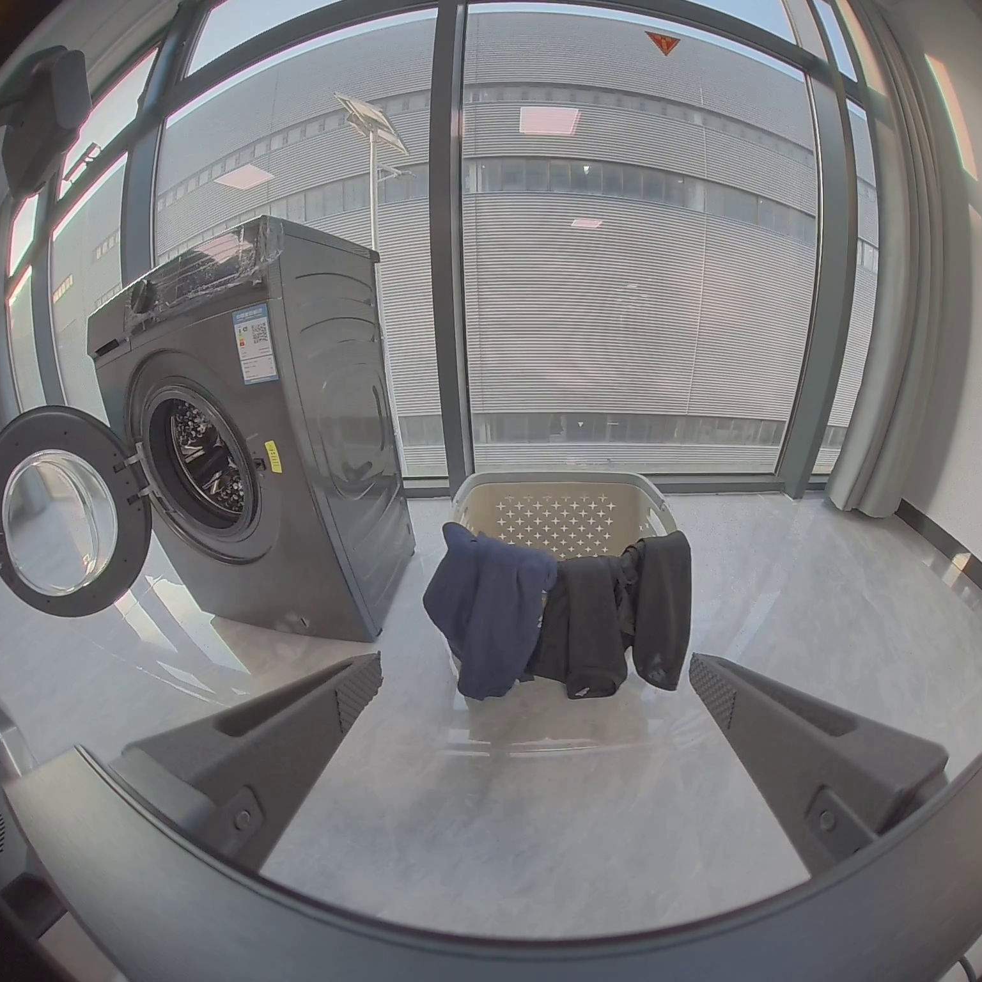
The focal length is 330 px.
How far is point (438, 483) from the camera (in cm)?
132.5
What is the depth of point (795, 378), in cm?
118.3
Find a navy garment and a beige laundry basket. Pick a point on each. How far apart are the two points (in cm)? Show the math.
Navy garment: pixel (487, 607), depth ≈ 47.3 cm
Beige laundry basket: pixel (564, 513), depth ≈ 73.0 cm
Gap in the image plane ≈ 18.7 cm
Depth gap = 73.0 − 47.3 = 25.7 cm
Total distance = √(gap in the image plane² + depth gap²) = √(18.7² + 25.7²) = 31.8 cm
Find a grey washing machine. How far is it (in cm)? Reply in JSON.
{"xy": [282, 423], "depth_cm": 42.9}
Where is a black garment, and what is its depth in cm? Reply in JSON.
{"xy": [617, 607], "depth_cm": 48.2}
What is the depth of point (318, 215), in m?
0.827
